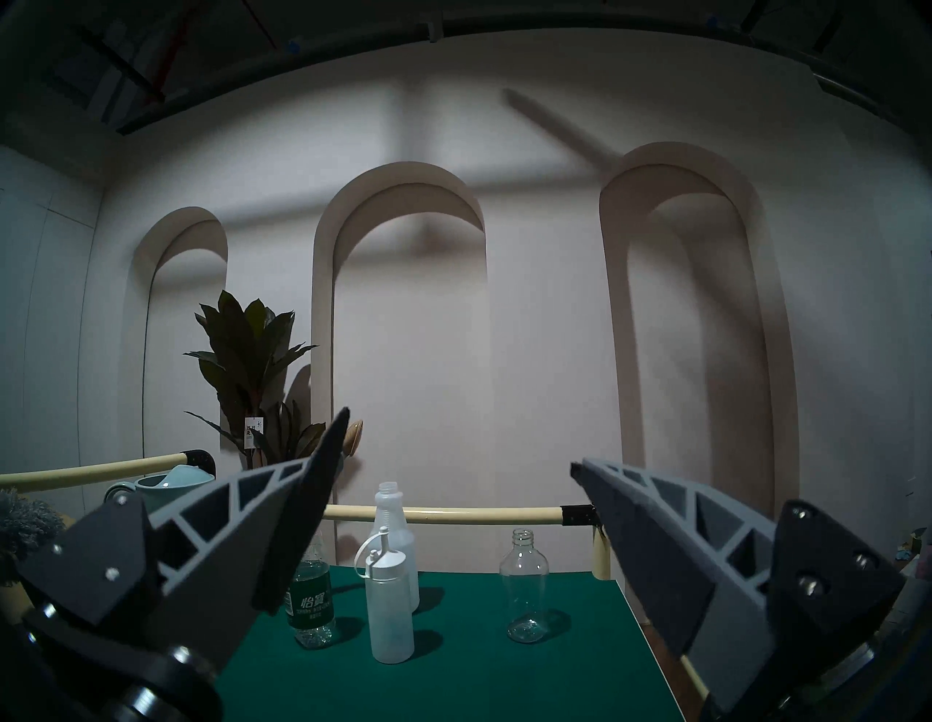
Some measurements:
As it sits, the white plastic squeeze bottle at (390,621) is 138 mm tall.
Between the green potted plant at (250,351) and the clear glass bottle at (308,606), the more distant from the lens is the green potted plant.
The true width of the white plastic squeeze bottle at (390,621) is 49 mm.
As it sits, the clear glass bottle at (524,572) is 124 mm tall.
